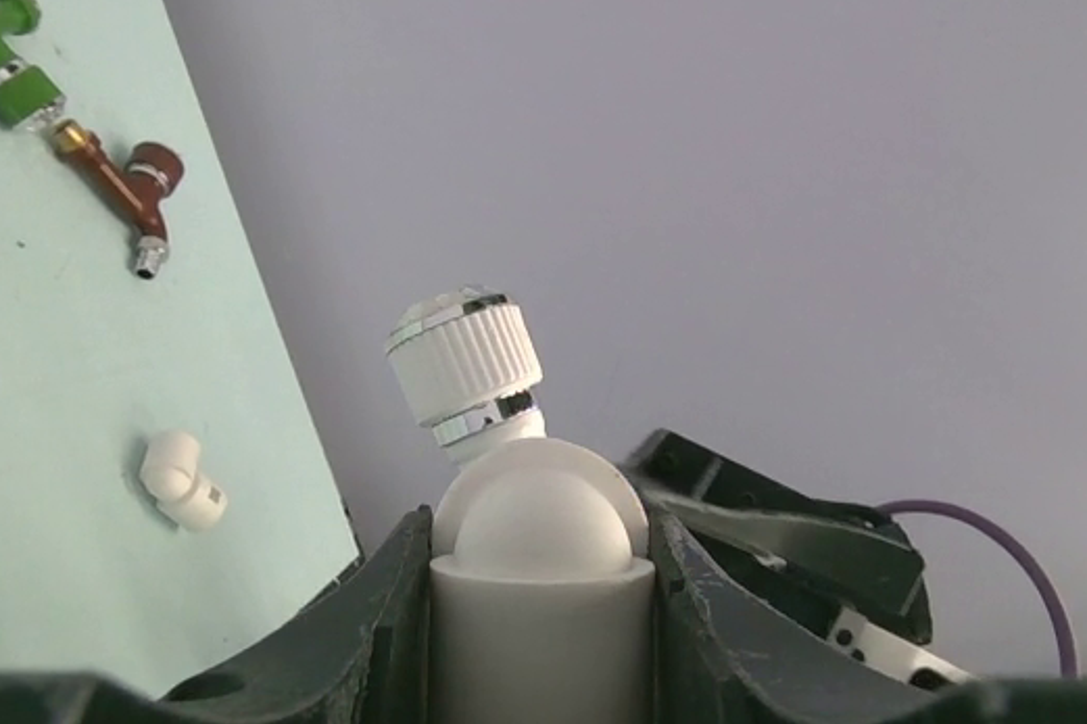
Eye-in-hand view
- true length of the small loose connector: 2.8 in
